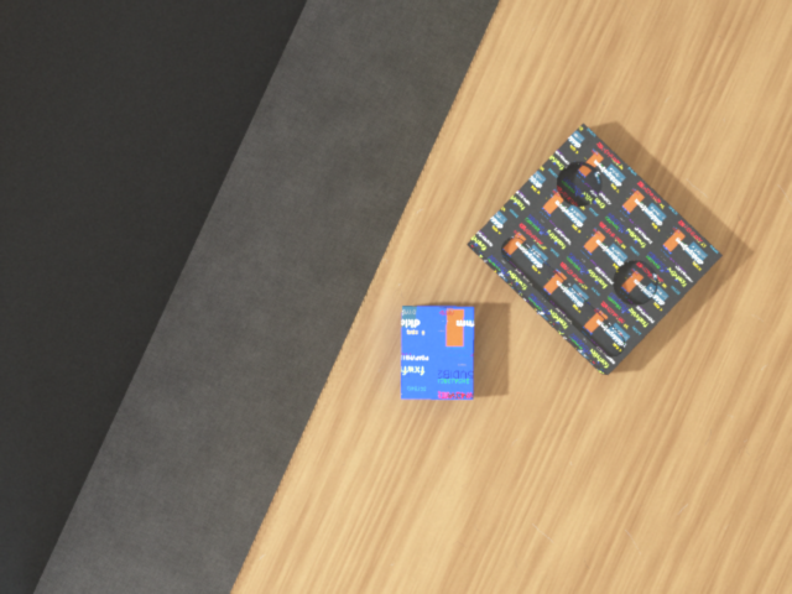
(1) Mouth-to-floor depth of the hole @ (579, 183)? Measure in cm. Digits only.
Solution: 1.8
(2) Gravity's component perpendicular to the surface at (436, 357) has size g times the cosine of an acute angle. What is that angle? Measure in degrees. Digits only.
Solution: 0
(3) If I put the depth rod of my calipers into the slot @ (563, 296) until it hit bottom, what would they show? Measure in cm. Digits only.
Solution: 0.8
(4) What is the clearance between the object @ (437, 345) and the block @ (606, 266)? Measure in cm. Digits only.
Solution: 4.2
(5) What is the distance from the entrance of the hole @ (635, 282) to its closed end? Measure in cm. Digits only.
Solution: 1.4
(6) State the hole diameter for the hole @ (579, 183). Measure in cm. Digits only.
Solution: 4.4
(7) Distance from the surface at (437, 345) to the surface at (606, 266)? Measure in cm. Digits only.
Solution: 18.2
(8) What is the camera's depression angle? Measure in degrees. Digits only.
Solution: 88
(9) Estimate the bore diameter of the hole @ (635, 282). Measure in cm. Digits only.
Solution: 4.4
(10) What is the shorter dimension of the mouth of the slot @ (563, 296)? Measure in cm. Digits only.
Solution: 2.6
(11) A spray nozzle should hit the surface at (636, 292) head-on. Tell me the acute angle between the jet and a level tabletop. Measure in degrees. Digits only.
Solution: 90
